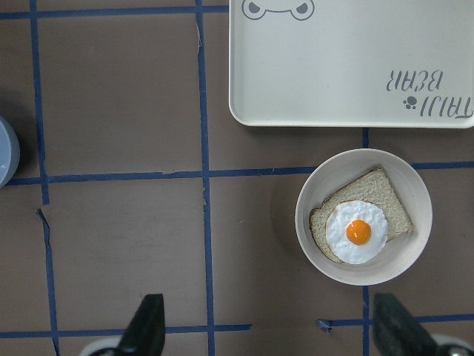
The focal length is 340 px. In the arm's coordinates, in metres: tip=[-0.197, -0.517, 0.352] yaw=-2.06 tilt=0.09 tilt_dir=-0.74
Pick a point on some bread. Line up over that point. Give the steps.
Bread: pixel (372, 188)
Spot straight below the gripper: (244, 212)
Error right in the image ≈ 0.186 m
Error up in the image ≈ 0.033 m
Image right, in the arm's axes = (cos(yaw), sin(yaw)) = (cos(-2.06), sin(-2.06)) = (-0.470, -0.883)
Image up, in the arm's axes = (-sin(yaw), cos(yaw)) = (0.883, -0.470)
Move = error right * image right + error up * image up = 0.186 * (-0.470, -0.883) + 0.033 * (0.883, -0.470) = (-0.058, -0.180) m
Target = tip + move = (-0.197, -0.517) + (-0.058, -0.180) = (-0.255, -0.697) m
Distance to move = sqrt((-0.058)^2 + (-0.180)^2) = 0.189 m
Lined up to begin with (within 0.02 m)? 0.189 >= 0.02, so no
